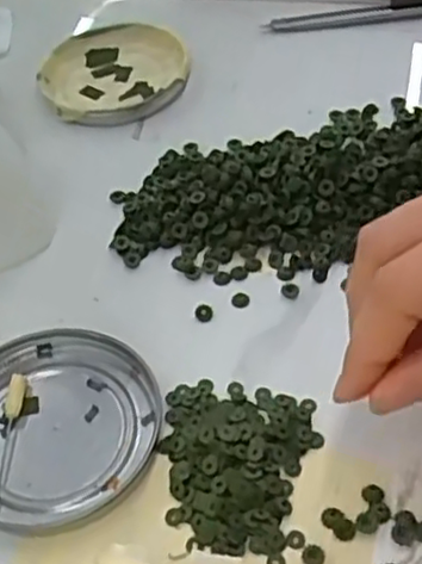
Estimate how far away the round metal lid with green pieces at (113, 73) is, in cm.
42.3
